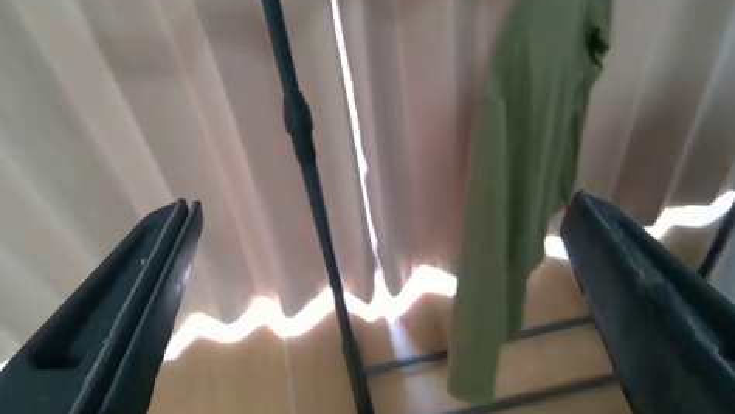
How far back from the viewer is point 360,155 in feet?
3.48

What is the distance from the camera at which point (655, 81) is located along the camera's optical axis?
3.679ft

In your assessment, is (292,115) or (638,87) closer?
(292,115)

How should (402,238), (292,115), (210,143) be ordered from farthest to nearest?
(402,238) > (210,143) > (292,115)

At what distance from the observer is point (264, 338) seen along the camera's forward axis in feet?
4.34

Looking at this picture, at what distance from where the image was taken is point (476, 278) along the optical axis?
0.77 meters

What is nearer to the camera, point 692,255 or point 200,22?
point 200,22

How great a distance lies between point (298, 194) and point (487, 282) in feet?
1.56

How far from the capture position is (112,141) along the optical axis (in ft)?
2.96

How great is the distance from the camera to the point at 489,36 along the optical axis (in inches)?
37.44

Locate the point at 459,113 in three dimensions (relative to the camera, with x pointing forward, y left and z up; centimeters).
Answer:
(105.6, -18.7, 19.0)

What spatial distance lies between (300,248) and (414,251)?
31.0 cm

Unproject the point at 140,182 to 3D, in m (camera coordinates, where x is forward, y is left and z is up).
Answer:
(0.976, 0.452, 0.049)

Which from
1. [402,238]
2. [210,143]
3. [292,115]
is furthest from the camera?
[402,238]

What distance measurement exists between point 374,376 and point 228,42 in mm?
841

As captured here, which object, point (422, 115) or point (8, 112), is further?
point (422, 115)

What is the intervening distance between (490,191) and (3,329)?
3.951ft

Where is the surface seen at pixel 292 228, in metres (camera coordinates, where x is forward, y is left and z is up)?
(1.148, 0.175, -0.050)

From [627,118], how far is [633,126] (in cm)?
3.5

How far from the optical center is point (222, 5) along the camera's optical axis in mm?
787

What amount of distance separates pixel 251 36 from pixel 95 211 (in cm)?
48.6

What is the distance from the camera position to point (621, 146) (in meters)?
1.23

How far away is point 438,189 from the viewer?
3.892 ft
